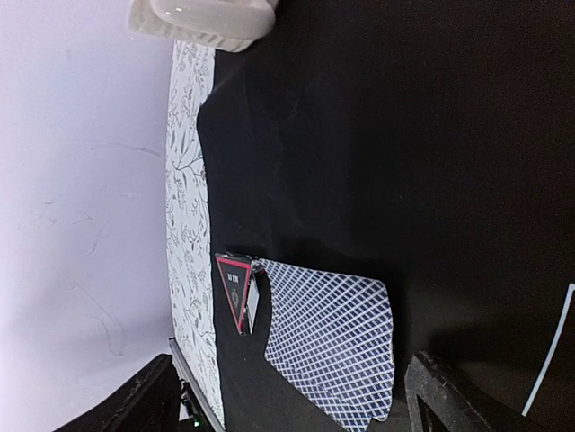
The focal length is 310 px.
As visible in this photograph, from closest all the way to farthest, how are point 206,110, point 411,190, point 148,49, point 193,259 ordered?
point 411,190
point 206,110
point 193,259
point 148,49

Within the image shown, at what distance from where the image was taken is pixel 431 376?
7.7 centimetres

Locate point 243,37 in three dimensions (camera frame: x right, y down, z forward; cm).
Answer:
(-2.2, -8.7, 13.2)

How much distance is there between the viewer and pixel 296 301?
14.6 cm

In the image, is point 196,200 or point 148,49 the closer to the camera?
point 196,200

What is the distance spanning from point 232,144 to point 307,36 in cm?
9.6

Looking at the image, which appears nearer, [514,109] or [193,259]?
[514,109]

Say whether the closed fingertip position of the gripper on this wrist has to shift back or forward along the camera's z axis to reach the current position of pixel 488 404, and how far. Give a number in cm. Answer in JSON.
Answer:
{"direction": "back", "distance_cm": 3.9}

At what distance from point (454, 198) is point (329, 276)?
0.062 meters

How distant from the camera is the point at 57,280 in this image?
1.390 feet

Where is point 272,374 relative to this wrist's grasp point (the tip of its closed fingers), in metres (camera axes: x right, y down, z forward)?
(-0.013, 0.056, 0.096)

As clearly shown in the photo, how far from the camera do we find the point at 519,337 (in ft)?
0.211

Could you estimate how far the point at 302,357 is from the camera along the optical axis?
143 mm

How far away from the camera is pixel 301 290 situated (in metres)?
0.143

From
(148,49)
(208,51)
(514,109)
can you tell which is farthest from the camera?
(148,49)

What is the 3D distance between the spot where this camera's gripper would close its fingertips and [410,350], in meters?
0.043

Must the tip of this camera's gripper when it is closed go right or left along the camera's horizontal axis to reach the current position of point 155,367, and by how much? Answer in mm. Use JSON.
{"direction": "left", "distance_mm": 43}

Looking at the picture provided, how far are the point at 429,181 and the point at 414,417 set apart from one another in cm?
8.2

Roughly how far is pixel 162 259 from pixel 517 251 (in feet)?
1.805

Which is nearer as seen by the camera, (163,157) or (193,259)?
(193,259)

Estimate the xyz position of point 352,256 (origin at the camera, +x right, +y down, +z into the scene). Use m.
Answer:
(0.026, 0.017, 0.121)

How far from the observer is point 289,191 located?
0.510 feet

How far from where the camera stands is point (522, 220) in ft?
0.212

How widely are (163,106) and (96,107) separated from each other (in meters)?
0.117

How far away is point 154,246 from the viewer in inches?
20.25

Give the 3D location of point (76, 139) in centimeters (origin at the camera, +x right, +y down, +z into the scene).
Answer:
(-34.4, -12.1, 40.4)

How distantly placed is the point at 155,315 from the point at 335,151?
0.549 meters
